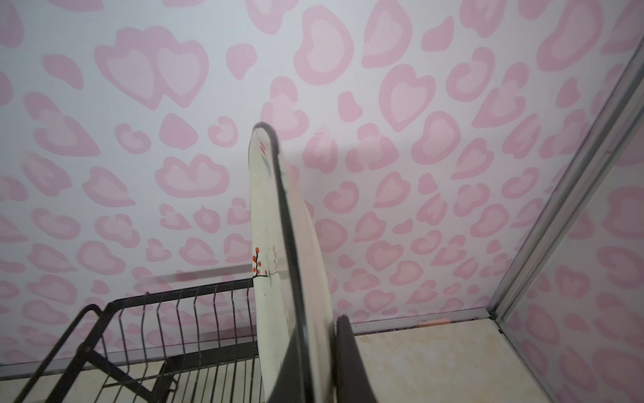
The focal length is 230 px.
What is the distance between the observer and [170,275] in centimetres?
41.3

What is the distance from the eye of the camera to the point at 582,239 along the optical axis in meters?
0.381

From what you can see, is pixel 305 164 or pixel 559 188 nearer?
pixel 305 164

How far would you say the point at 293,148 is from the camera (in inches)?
12.53

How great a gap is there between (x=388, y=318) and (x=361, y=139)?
1.381 feet

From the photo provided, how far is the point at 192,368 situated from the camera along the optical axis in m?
0.402

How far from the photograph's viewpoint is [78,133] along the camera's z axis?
0.284m

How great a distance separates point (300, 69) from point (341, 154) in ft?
0.379

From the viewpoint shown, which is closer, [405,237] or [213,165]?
[213,165]

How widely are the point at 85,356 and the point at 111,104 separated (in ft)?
0.920

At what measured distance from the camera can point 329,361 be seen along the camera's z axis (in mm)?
68

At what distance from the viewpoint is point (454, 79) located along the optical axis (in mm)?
288

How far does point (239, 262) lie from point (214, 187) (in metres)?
0.147

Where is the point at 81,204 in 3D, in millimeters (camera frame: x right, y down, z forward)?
(-352, 2, 330)

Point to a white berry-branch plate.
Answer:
(275, 227)

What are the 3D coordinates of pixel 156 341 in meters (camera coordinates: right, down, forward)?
(-0.366, 0.290, 0.503)

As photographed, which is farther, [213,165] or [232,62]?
[213,165]

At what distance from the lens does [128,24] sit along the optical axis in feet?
0.780
